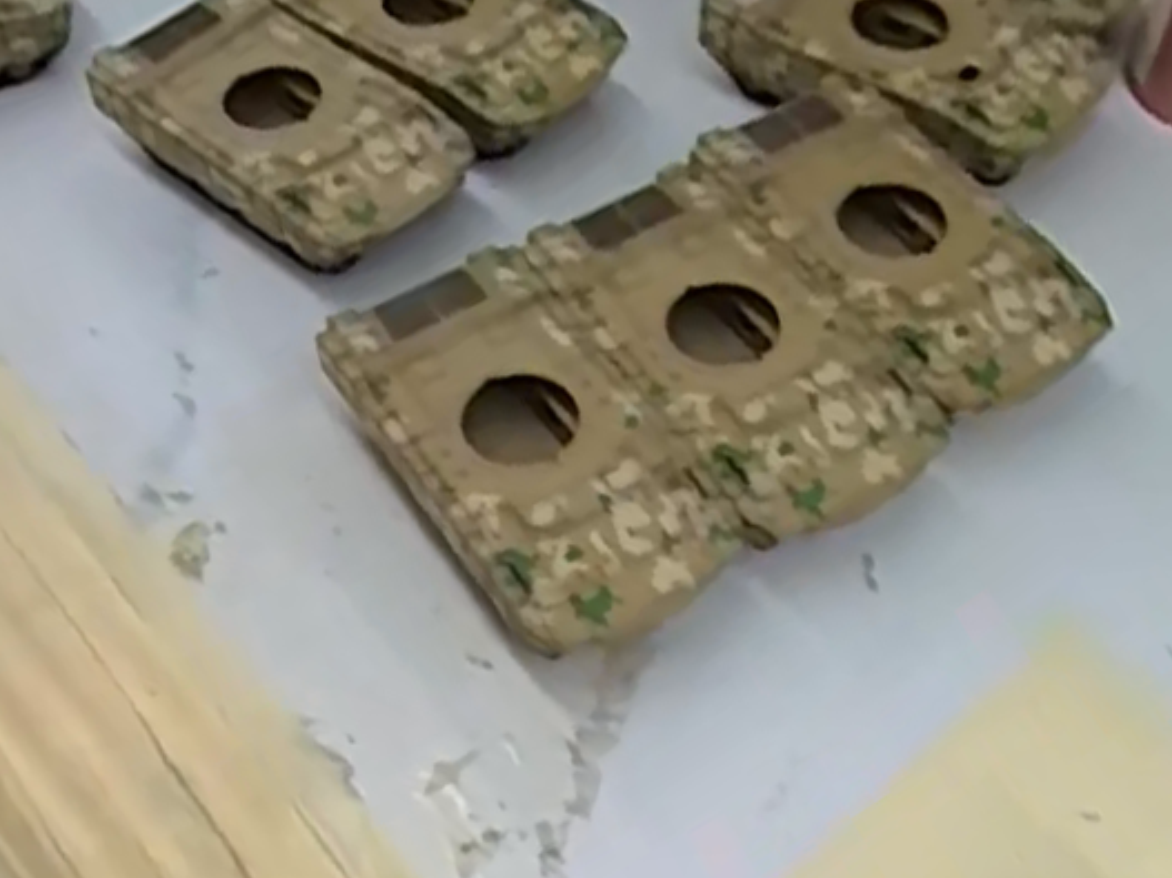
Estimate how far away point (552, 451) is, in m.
0.29
